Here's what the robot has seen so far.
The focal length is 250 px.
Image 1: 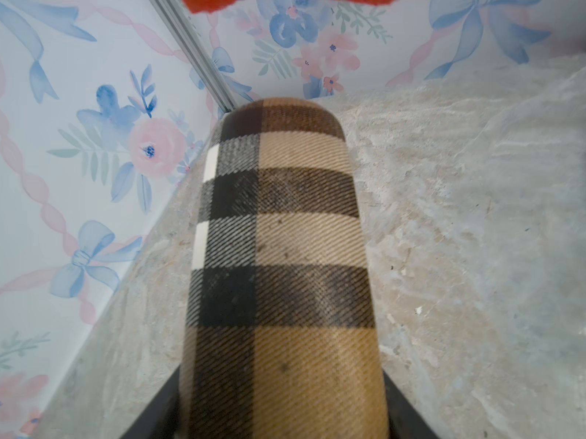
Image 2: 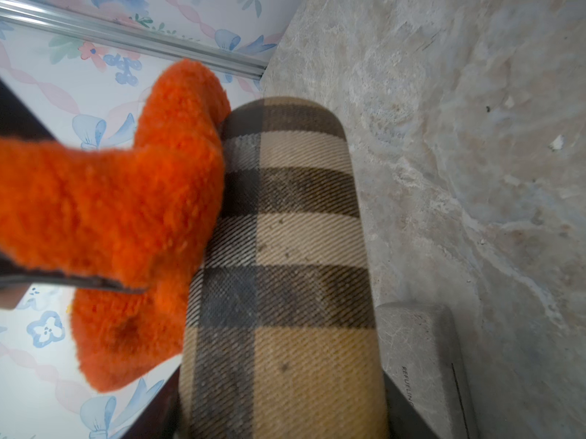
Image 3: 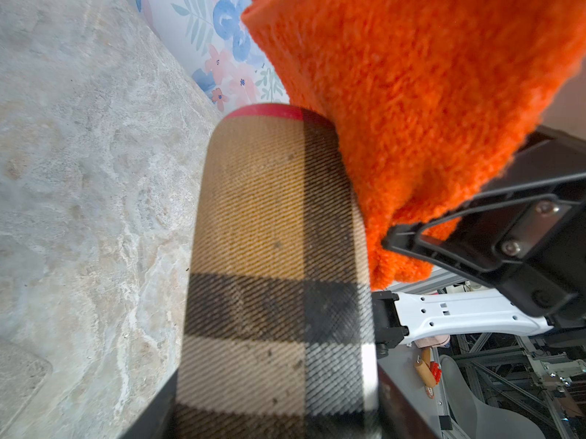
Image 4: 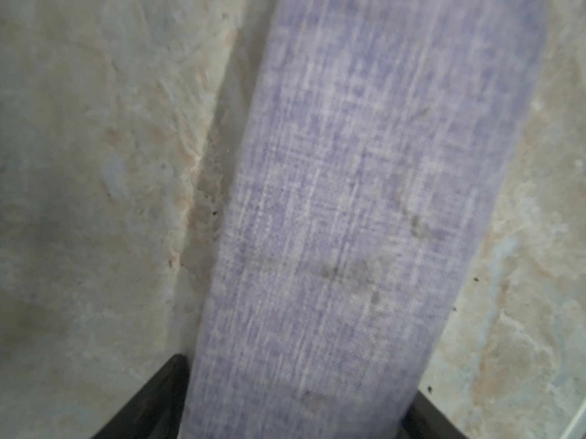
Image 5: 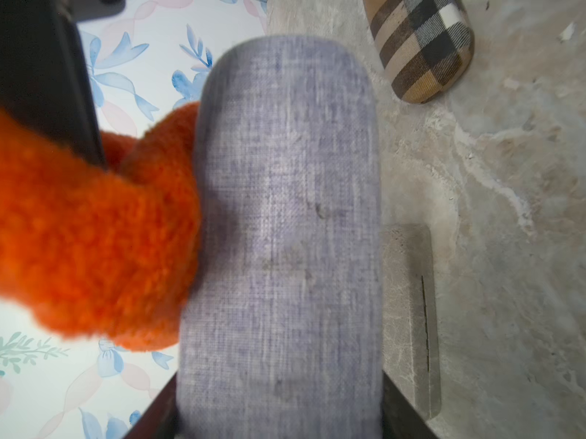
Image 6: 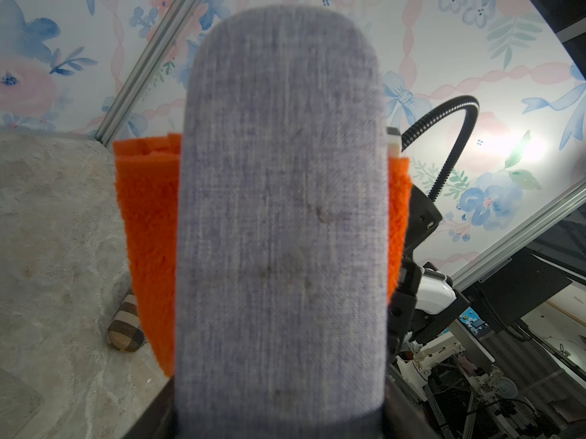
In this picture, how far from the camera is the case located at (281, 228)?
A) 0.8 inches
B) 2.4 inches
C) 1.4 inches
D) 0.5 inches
B
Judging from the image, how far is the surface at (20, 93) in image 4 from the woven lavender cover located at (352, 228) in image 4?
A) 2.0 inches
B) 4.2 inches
B
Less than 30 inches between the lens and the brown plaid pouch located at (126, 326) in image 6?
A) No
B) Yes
B
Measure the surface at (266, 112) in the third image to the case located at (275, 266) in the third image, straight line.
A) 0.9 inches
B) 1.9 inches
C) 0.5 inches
B
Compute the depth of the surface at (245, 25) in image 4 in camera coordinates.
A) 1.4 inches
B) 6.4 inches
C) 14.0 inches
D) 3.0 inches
D
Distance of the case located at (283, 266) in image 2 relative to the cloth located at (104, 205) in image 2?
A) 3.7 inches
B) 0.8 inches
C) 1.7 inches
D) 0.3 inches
C
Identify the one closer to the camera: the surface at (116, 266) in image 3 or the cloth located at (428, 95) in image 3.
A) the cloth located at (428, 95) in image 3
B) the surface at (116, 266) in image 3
A
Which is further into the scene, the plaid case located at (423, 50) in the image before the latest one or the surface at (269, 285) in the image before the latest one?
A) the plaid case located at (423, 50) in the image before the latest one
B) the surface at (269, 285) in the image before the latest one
A
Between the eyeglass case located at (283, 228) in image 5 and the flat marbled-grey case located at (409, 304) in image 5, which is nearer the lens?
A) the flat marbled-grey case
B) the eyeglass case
B
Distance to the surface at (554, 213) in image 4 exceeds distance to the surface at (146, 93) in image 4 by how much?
0.9 inches
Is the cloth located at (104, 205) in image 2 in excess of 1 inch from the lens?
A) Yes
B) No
A
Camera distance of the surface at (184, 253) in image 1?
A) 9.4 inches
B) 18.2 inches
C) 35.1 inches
B
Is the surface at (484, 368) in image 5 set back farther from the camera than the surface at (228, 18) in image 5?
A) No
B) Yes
A
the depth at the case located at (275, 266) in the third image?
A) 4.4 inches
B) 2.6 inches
B
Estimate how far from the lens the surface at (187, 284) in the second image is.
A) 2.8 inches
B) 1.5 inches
A
